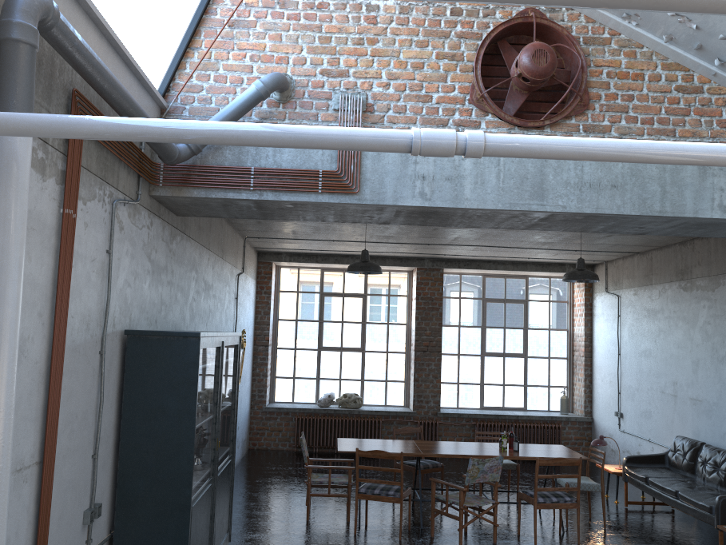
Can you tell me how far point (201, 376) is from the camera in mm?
5637

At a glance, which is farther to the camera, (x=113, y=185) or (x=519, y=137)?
(x=113, y=185)

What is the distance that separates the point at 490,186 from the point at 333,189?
1346 mm

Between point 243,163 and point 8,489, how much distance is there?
359cm

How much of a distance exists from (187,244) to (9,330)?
184 inches

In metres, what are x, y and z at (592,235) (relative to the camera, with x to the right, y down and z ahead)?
(3.39, -0.55, 10.50)

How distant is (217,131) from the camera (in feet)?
9.08

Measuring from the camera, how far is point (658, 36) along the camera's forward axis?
6.14m

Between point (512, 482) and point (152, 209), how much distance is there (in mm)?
8063

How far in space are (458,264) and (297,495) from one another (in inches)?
240

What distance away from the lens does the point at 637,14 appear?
6.00 m

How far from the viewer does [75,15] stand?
410 cm

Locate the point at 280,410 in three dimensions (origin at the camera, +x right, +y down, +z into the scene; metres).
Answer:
(-1.62, 2.71, 13.95)

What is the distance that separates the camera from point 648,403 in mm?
11722

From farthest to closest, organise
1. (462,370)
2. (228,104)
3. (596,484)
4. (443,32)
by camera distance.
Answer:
(462,370)
(596,484)
(443,32)
(228,104)

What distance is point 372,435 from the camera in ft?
45.5

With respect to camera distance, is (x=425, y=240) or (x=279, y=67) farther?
(x=425, y=240)

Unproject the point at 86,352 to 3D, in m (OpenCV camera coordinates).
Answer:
(-1.80, 0.52, 4.61)

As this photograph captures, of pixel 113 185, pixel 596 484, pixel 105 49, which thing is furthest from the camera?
pixel 596 484

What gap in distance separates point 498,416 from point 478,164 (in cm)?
904

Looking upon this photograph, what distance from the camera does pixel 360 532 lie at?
8.38 metres

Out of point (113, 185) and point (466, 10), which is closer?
point (113, 185)

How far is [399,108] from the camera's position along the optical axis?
6.19m
